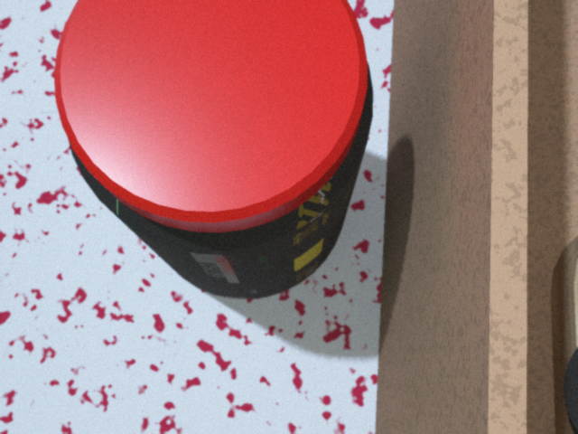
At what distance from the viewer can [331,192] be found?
0.605 ft

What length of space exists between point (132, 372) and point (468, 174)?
0.181 m

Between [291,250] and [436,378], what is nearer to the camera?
[436,378]

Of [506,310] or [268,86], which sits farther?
[268,86]

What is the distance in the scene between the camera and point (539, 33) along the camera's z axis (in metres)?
0.312

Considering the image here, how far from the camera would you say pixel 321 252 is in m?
0.257

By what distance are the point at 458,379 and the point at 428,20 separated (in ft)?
0.359

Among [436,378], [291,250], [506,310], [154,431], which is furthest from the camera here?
[154,431]

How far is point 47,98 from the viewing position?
0.311m

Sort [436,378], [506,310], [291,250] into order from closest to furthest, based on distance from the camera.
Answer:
1. [506,310]
2. [436,378]
3. [291,250]

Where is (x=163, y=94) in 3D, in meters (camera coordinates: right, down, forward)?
(-0.027, -0.027, 0.170)

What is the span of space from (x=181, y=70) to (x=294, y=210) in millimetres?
41

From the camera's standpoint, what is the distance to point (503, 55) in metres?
0.132

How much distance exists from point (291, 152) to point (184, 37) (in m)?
0.036

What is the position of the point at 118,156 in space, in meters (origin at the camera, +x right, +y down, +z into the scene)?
(-0.037, -0.013, 0.167)

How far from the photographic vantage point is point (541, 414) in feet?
0.921

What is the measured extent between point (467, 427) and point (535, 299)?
0.168 meters

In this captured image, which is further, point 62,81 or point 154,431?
point 154,431

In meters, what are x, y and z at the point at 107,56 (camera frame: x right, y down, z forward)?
(-0.040, -0.036, 0.172)

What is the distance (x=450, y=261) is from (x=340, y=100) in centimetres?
4.2

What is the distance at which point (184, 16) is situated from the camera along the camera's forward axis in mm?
174

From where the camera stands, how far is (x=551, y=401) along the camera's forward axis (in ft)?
0.923

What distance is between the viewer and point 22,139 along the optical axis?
0.308 meters
